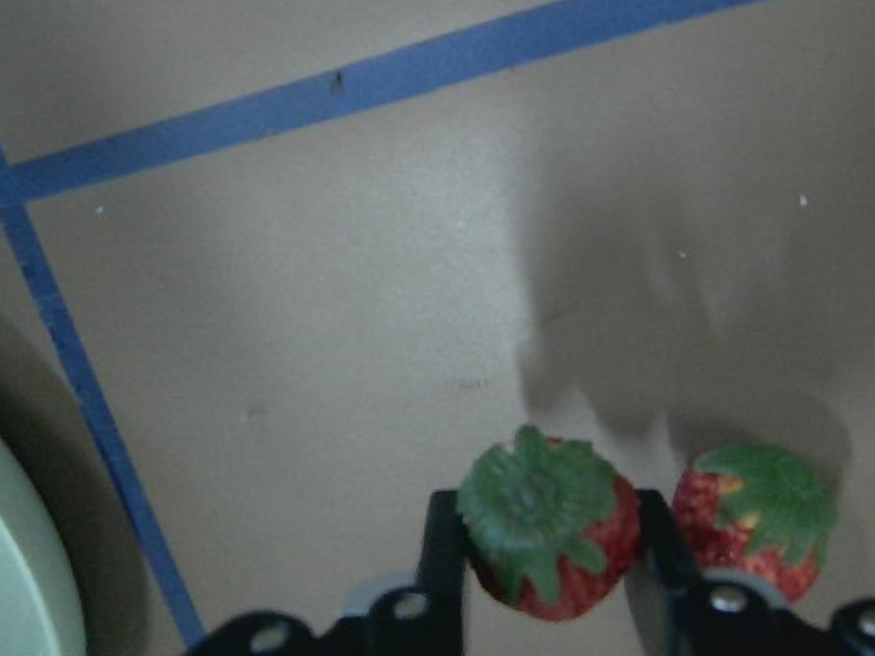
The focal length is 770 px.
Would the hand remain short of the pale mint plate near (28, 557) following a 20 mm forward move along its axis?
Yes.

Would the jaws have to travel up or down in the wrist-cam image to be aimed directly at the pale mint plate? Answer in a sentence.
The gripper should go down.

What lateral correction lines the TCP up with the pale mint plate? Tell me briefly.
Roughly 131 mm left for the pale mint plate.

